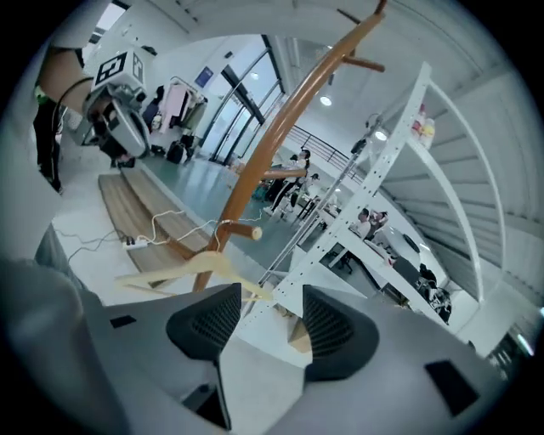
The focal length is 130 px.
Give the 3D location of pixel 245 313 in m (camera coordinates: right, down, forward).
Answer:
(-0.226, 0.749, 0.874)

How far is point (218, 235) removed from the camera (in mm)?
219

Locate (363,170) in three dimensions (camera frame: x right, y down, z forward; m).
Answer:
(0.637, -0.355, 0.762)

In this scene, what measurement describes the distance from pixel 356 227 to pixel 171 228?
3066 millimetres

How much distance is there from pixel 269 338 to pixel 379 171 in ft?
3.66

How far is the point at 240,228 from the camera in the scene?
0.18 m

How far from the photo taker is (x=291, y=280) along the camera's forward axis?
0.45 metres

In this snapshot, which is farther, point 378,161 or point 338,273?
point 338,273

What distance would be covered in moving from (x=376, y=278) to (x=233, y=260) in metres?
3.84

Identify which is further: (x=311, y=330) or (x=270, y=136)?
(x=270, y=136)

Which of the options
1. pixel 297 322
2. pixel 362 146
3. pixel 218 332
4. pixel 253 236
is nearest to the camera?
pixel 218 332

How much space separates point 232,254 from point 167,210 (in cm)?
90.5

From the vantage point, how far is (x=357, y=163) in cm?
73.8

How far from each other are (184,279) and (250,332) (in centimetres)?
68.8

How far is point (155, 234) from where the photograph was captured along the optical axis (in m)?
0.94

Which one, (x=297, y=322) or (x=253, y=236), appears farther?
(x=297, y=322)

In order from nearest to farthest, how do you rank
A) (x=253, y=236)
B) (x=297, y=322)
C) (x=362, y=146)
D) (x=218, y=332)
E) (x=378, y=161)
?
(x=218, y=332) < (x=253, y=236) < (x=378, y=161) < (x=362, y=146) < (x=297, y=322)

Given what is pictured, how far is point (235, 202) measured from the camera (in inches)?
8.00

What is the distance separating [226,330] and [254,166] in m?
0.20

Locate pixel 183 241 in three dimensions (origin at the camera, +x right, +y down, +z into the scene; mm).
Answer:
(-853, 203, 1052)

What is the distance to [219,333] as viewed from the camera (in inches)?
2.50

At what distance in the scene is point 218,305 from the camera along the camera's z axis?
0.07 meters

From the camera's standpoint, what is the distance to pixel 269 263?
1.32 m
